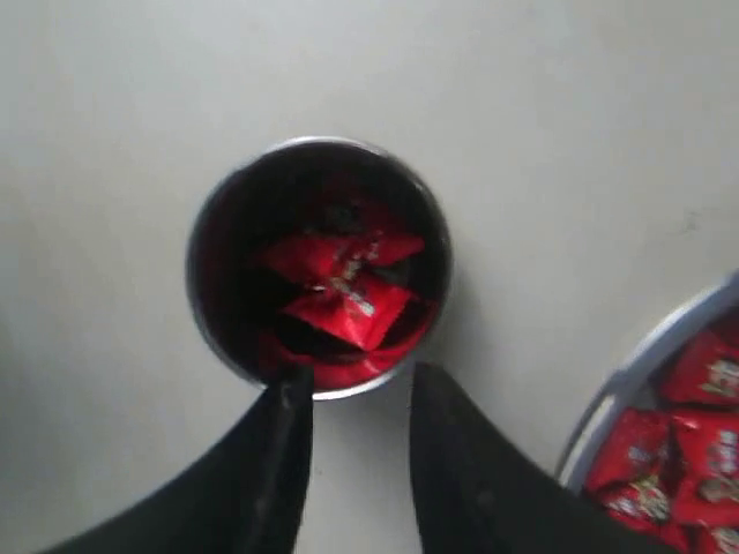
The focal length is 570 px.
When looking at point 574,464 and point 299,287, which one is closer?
point 574,464

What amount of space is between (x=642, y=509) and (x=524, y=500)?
148 millimetres

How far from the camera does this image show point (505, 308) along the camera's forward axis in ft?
0.702

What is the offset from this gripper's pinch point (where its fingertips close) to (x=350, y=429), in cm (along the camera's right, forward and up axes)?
(-0.6, 10.0, -3.7)

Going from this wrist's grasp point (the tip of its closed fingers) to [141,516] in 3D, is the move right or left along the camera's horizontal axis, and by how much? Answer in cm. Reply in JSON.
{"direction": "left", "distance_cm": 2.5}

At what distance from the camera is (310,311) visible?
196mm

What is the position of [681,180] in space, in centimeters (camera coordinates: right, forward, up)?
(11.2, 20.6, 2.6)

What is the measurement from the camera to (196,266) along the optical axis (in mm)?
146

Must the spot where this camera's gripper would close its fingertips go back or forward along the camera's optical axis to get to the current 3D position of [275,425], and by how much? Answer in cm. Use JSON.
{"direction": "back", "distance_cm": 3.1}

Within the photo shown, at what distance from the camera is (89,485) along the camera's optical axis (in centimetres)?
23.3

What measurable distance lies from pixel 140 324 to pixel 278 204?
0.284 ft

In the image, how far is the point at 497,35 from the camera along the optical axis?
0.213 m

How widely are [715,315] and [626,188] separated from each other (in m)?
0.058

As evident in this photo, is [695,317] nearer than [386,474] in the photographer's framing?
Yes

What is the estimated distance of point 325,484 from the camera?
0.727 ft

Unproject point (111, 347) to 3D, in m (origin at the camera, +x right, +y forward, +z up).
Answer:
(-0.104, 0.232, -0.039)

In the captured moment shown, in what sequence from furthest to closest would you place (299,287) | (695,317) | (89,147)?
(89,147) > (299,287) > (695,317)

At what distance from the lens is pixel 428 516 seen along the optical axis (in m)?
0.099

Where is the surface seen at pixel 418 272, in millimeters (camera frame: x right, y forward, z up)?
(18, 206, -7)

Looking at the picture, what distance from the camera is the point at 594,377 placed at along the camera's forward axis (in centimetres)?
21.1

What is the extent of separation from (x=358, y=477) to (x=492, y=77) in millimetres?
160

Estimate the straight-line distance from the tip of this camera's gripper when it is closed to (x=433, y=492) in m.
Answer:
0.029

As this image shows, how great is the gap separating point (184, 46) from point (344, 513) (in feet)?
0.634

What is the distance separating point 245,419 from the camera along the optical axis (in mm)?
91

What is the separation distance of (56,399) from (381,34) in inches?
7.72

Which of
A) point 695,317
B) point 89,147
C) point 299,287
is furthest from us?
point 89,147
